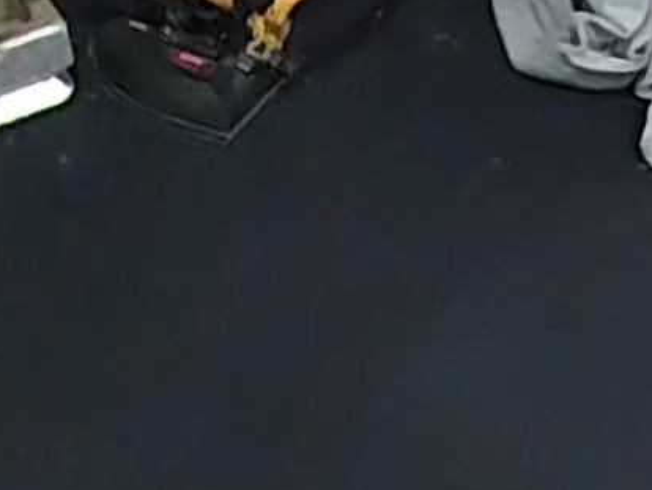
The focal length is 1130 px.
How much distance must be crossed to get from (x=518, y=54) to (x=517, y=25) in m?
0.036

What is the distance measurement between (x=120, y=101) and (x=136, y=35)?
0.200ft

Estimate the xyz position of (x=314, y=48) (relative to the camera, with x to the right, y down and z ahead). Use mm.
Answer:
(-10, -170, 980)

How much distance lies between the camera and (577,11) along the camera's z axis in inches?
36.63

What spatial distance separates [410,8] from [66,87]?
1.022ft

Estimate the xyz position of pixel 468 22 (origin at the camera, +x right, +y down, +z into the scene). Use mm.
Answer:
(129, -201, 1023)

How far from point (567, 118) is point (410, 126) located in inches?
5.22

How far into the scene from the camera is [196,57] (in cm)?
96.5

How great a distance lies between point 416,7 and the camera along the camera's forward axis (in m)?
1.016

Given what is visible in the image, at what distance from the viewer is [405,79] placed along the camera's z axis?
0.994 meters

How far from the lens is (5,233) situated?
0.966 metres

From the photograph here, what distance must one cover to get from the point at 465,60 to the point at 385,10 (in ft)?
0.278

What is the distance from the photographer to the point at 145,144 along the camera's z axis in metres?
0.960

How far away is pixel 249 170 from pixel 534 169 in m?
0.239

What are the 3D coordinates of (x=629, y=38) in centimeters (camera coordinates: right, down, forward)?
(24.8, -16.9, 92.8)

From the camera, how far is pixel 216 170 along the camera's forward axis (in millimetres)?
963

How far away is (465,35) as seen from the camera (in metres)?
1.019

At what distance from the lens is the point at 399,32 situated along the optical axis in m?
1.009
